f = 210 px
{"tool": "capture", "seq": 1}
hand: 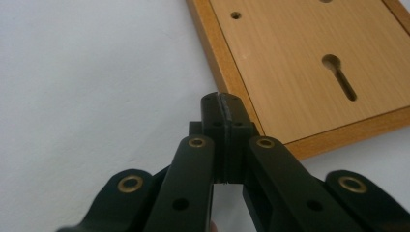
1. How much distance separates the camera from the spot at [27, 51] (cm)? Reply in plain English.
The camera is 15.9 centimetres from the spot at [27, 51].
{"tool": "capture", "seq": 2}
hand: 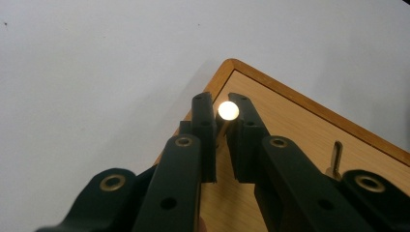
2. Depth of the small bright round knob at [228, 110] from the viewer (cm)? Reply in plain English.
The depth is 9.0 centimetres.
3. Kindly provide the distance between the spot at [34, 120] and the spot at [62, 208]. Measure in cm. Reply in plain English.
Close to 5.0 centimetres.
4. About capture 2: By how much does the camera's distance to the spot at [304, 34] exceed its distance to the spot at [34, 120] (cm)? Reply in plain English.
9.4 centimetres behind.
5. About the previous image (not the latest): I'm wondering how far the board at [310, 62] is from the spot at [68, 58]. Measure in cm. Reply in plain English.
Roughly 18.0 centimetres.
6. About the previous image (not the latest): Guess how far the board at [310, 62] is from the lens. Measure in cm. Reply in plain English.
It's about 15.0 centimetres away.
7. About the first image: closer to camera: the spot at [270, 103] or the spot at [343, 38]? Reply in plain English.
Going with the spot at [270, 103].
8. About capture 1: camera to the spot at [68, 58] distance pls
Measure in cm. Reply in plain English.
I'd estimate 15.9 centimetres.
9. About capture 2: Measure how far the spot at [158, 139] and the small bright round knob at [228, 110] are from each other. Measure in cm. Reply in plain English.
I get 5.6 centimetres.
